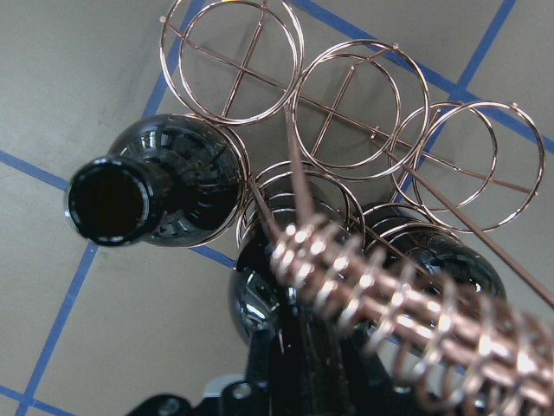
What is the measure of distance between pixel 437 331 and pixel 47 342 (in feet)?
1.38

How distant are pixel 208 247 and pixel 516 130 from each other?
308 mm

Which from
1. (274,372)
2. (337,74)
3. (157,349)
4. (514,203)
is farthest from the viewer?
(157,349)

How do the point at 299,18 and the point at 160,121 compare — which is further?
the point at 299,18

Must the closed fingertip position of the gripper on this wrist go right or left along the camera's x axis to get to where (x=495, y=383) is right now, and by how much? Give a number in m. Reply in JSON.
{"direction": "right", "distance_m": 0.046}

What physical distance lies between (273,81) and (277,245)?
21.1 centimetres

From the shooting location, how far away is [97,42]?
341 millimetres

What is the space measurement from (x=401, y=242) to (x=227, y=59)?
8.47 inches

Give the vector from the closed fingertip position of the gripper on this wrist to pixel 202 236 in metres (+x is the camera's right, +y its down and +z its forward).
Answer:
(-0.053, -0.044, 0.050)

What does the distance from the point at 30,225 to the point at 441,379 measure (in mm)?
371

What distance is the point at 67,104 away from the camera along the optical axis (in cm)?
35.3

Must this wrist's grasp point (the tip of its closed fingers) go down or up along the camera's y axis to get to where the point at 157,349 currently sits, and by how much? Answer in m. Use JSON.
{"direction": "down", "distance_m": 0.088}

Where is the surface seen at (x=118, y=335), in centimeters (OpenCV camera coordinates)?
(-16.7, 13.3, 40.7)

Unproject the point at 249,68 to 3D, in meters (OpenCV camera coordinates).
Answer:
(-0.028, -0.119, 0.349)

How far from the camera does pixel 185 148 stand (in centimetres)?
18.9

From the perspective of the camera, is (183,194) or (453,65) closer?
(183,194)

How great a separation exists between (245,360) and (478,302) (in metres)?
0.34

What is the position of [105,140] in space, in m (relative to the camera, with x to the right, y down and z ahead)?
(-0.160, -0.058, 0.361)

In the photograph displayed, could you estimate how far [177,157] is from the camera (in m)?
0.18

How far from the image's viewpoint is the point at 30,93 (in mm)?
349

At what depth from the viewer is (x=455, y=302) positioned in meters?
0.12

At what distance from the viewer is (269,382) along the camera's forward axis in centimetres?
12.3

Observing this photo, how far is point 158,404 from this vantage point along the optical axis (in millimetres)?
103

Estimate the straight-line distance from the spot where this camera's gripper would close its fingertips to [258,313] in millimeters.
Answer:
30

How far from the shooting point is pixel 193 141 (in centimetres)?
19.4

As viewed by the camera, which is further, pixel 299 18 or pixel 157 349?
pixel 157 349

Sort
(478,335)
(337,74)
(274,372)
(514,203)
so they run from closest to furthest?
(478,335) → (274,372) → (337,74) → (514,203)
